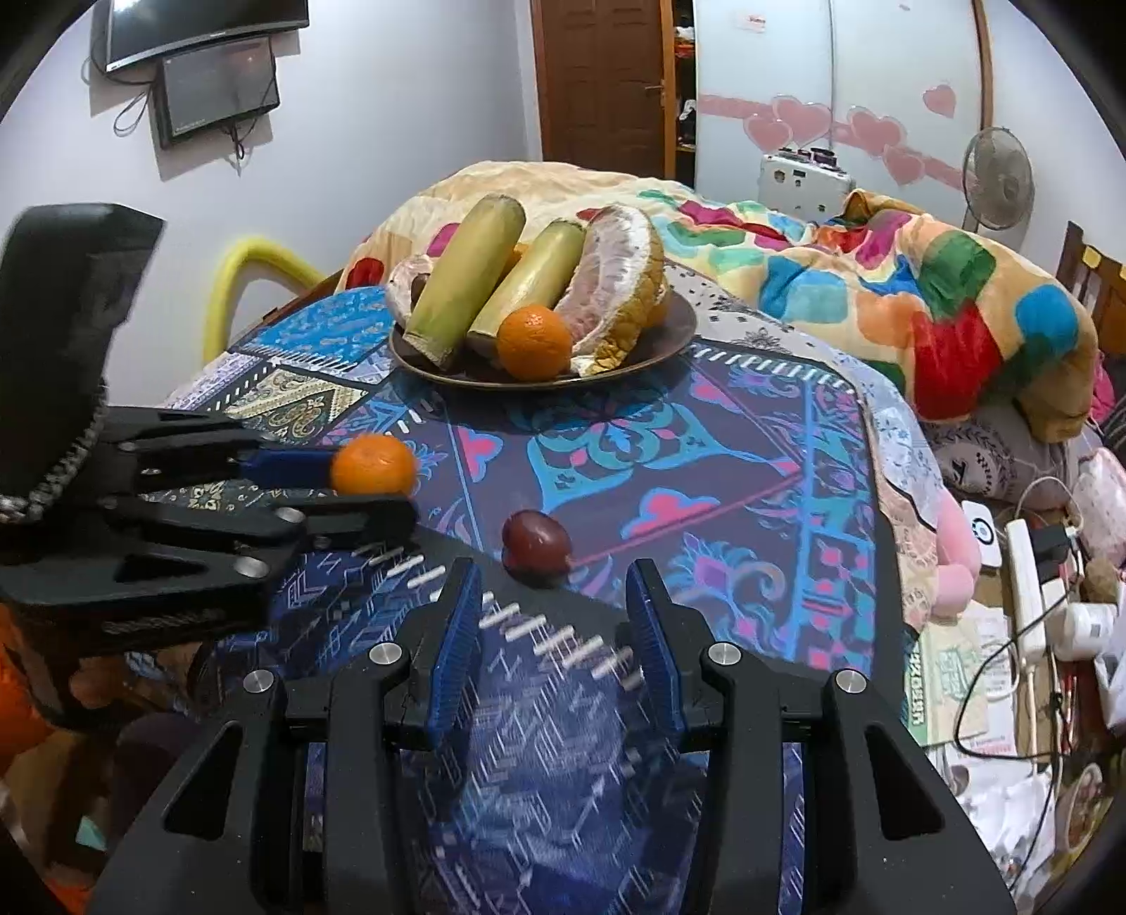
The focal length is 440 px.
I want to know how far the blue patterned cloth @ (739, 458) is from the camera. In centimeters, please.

18.4 cm

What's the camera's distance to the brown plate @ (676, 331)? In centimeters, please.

23.9 cm

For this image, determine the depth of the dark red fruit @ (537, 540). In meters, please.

0.142 m

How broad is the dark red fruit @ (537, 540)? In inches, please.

1.0 in

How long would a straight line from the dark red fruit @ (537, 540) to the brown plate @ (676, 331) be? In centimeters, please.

16.2 cm

